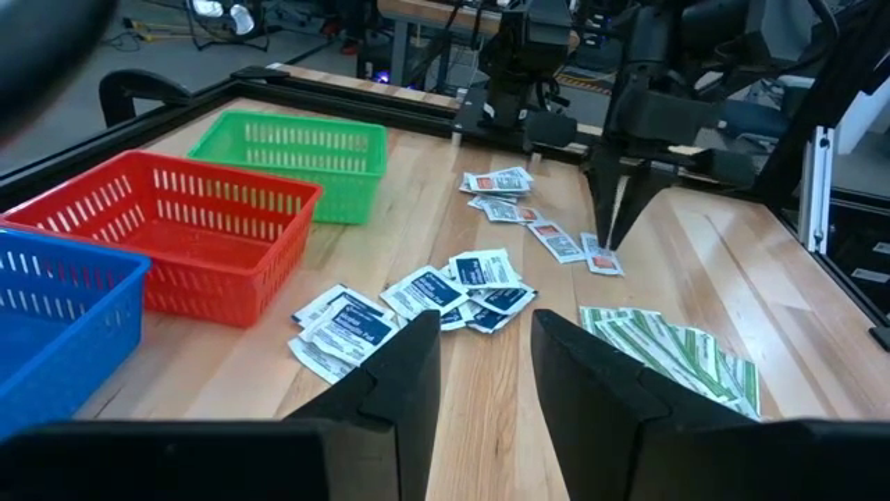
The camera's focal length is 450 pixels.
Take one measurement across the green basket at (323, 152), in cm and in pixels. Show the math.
Physical size ≈ 15.1 cm
Edge pixels: (190, 157), (381, 176)
Size in pixels = √((381 - 190)² + (176 - 157)²) = 192 px
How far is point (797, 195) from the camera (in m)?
0.566
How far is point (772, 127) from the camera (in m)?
2.293
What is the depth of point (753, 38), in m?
0.295
